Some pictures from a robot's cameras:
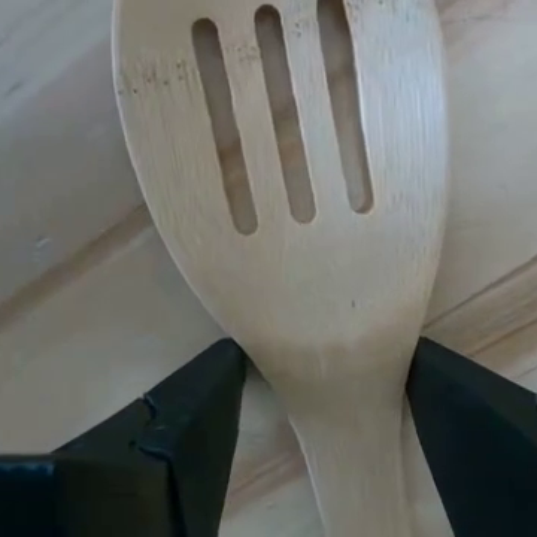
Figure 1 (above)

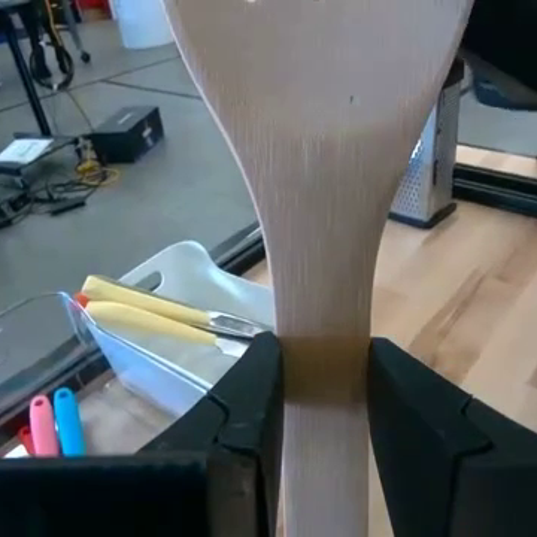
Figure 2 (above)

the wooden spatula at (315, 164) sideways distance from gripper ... 4 mm to the left
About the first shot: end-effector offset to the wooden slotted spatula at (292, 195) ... 8 mm to the left, 38 mm up, 6 mm back
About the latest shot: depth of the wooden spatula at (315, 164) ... 90 mm
